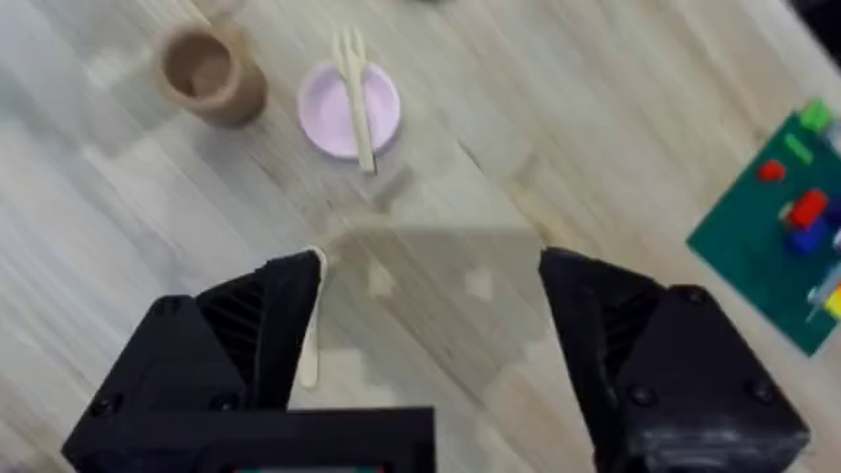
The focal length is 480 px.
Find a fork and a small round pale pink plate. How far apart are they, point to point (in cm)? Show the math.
Fork: pixel (348, 44), depth: about 38.5 cm
Small round pale pink plate: pixel (325, 118), depth: about 37.9 cm
Offset in the image plane: about 6.4 cm
Depth offset = 38.5 - 37.9 = 0.6 cm
Distance = sqrt(offset in the image plane^2 + depth offset^2) = sqrt(6.4^2 + 0.6^2) = 6.4 cm
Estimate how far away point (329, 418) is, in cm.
10.3
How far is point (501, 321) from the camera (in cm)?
40.1
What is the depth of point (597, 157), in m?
0.41
